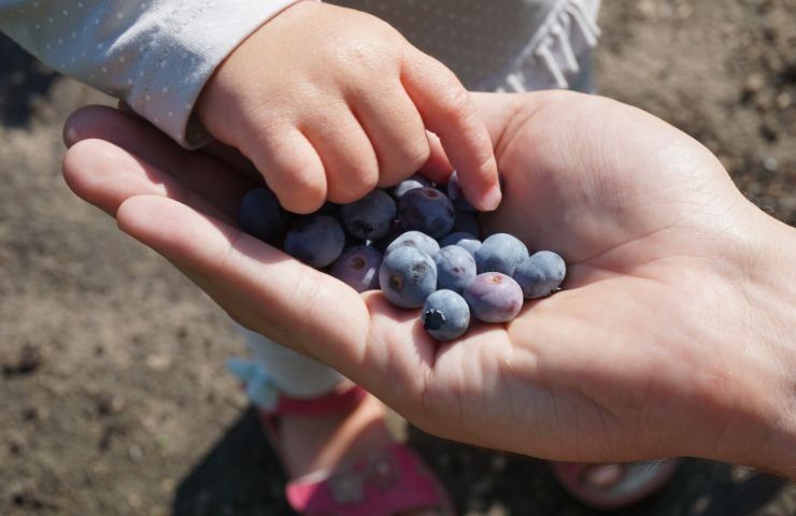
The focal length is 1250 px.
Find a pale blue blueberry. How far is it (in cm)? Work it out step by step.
Location: (500, 254)
Edges: (475, 260), (526, 247)
Size in the image = √((526 - 475)² + (260 - 247)²) = 53 px
Real size ≈ 1.5 cm
Depth = focal length × real size / size in the image = 1250 × 1.5 / 53 = 35.4 cm
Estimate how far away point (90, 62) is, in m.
0.369
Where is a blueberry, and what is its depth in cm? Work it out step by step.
Location: (494, 297)
Edges: (465, 291), (522, 303)
Size in the image = √((522 - 465)² + (303 - 291)²) = 58 px
Real size ≈ 1.6 cm
Depth = focal length × real size / size in the image = 1250 × 1.6 / 58 = 34.5 cm
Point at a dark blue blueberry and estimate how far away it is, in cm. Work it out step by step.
Location: (408, 276)
Edges: (406, 245), (409, 307)
Size in the image = √((409 - 406)² + (307 - 245)²) = 62 px
Real size ≈ 1.8 cm
Depth = focal length × real size / size in the image = 1250 × 1.8 / 62 = 36.3 cm
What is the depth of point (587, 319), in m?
0.343
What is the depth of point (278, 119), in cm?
35.0
